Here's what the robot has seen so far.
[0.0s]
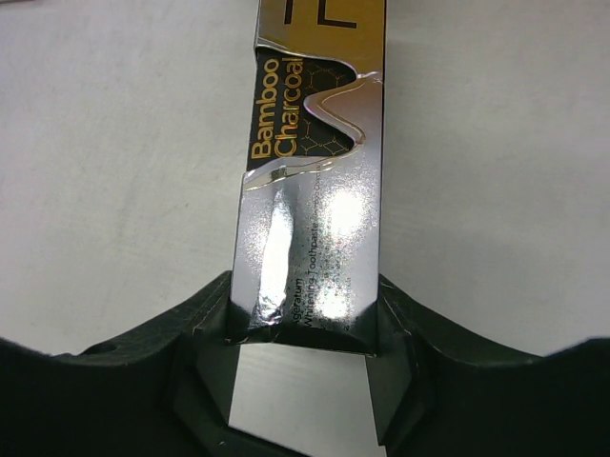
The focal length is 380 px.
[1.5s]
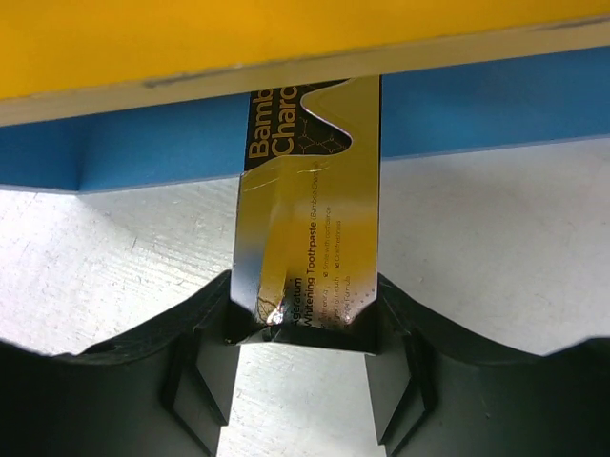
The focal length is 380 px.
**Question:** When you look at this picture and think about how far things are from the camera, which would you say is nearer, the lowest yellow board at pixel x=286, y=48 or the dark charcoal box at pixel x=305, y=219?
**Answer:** The lowest yellow board.

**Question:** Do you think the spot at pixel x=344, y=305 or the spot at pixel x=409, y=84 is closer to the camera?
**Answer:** Should be the spot at pixel x=344, y=305.

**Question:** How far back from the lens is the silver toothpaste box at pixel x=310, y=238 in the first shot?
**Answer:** The depth is 12.3 cm.

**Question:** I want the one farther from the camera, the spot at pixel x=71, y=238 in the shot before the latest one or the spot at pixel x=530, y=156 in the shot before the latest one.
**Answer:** The spot at pixel x=71, y=238 in the shot before the latest one.

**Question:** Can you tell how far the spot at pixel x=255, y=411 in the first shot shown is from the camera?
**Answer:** 21.8 cm from the camera.

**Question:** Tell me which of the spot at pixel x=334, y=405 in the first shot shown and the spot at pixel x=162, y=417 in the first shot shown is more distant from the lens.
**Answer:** the spot at pixel x=334, y=405 in the first shot shown

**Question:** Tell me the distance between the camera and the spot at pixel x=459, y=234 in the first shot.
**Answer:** About 21.0 cm.

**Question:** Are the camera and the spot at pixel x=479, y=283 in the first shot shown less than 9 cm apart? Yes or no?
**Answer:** no

